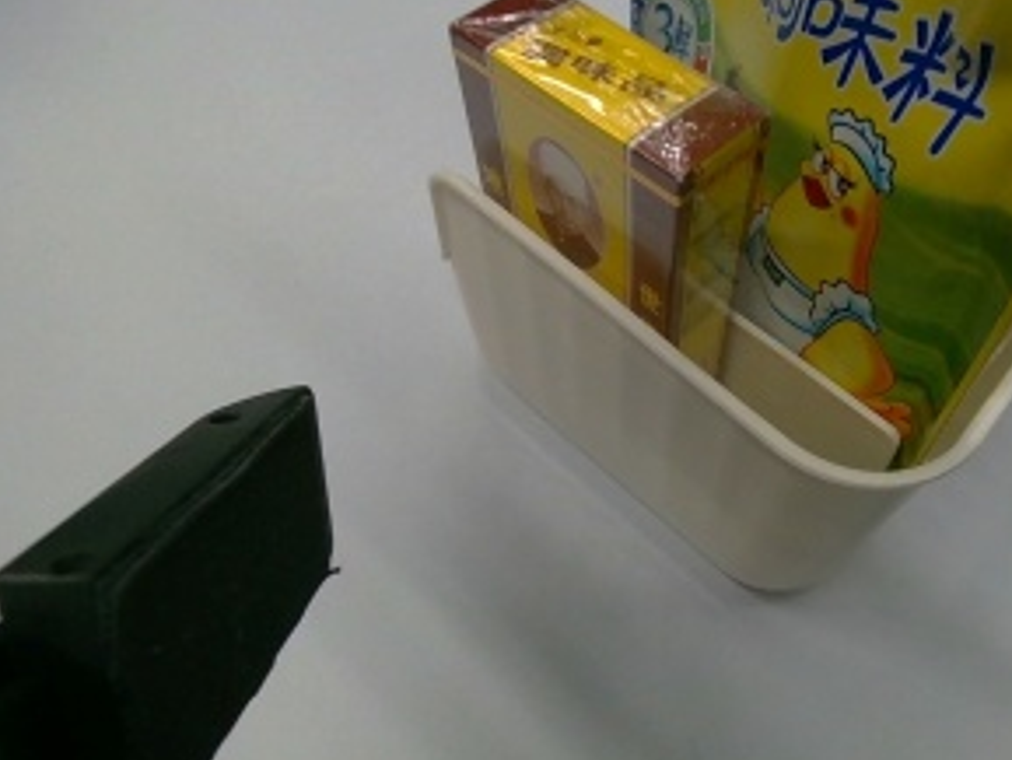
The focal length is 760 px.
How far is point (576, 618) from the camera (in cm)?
20.5
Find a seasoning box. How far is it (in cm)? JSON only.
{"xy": [618, 145], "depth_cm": 13.0}
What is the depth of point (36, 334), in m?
0.25
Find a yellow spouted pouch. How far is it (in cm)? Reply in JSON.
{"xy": [943, 57], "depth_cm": 12.1}
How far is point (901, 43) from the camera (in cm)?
12.7
